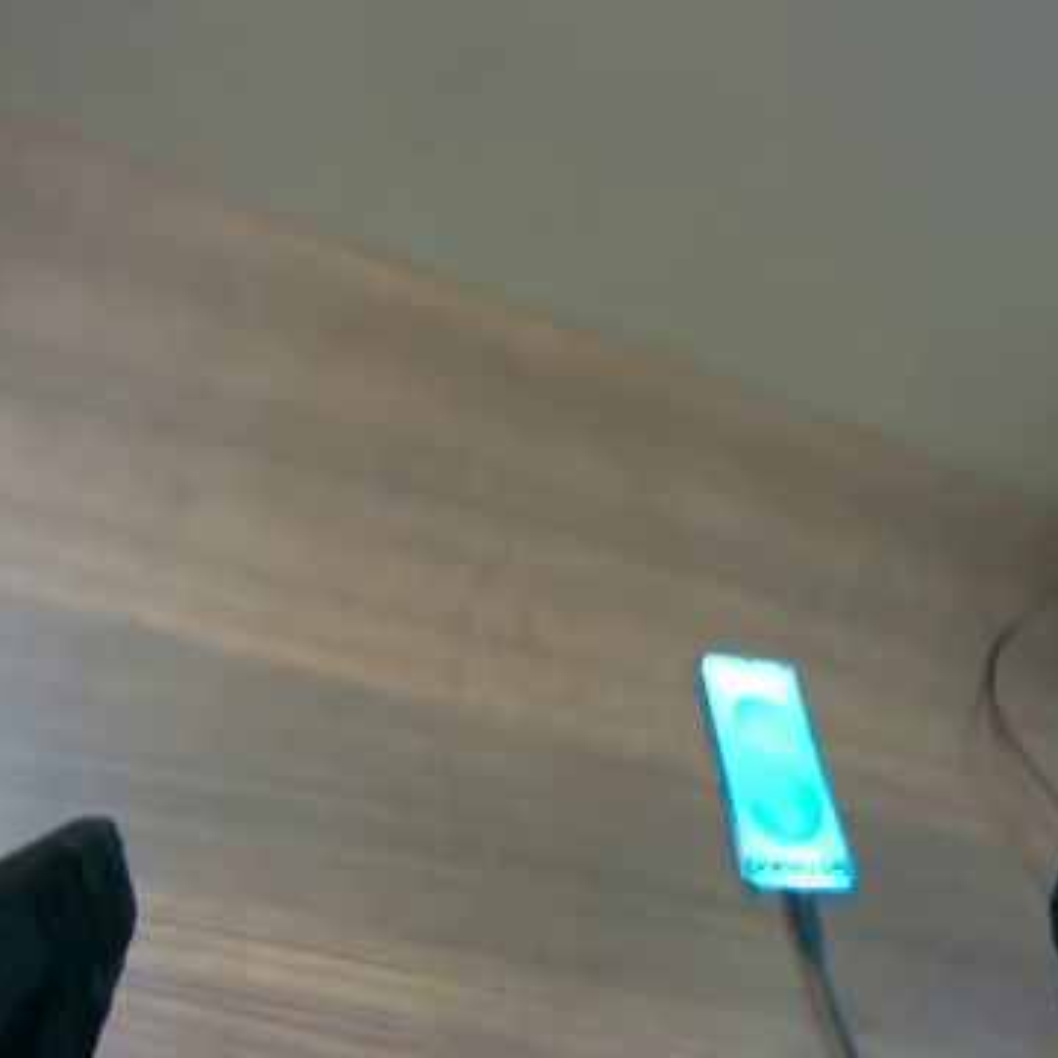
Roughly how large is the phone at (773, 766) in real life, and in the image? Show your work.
Actual size ≈ 14.3 cm
Edges: (750, 660), (801, 892)
Size in the image = √((801 − 750)² + (892 − 660)²) = 238 px
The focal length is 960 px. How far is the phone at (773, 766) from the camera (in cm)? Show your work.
Distance from the camera = focal length × actual size / size in the image = 960 × 14.3 / 238 = 57.7 cm
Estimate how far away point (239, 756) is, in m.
0.435
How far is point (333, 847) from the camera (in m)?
0.425
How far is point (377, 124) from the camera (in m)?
0.666
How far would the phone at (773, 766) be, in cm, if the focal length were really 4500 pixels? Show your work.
Distance from the camera = focal length × actual size / size in the image = 4500 × 14.3 / 238 = 270.4 cm
